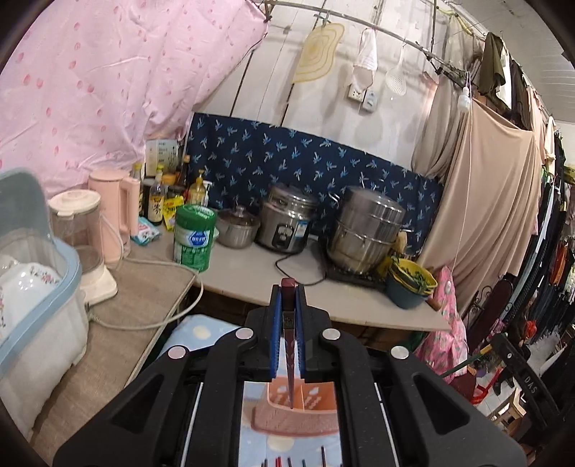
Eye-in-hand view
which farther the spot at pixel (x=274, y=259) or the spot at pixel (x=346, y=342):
the spot at pixel (x=274, y=259)
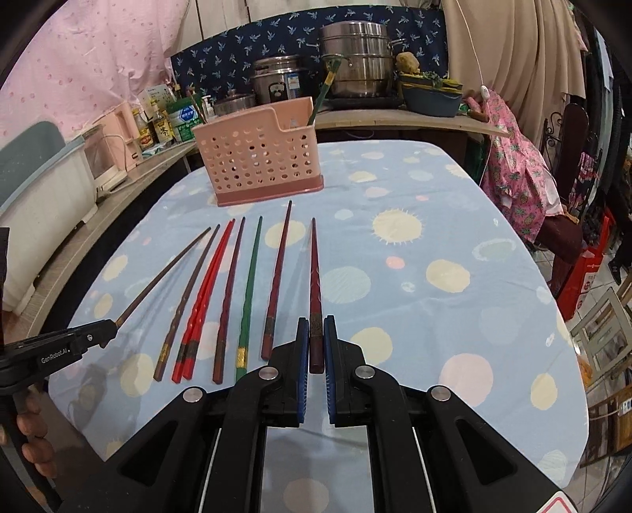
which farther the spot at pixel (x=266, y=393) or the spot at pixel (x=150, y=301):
the spot at pixel (x=150, y=301)
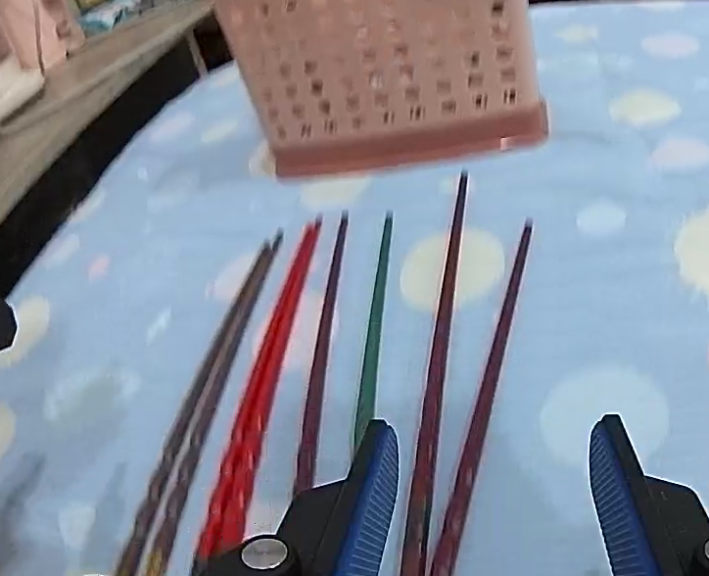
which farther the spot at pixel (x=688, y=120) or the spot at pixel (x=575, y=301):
the spot at pixel (x=688, y=120)
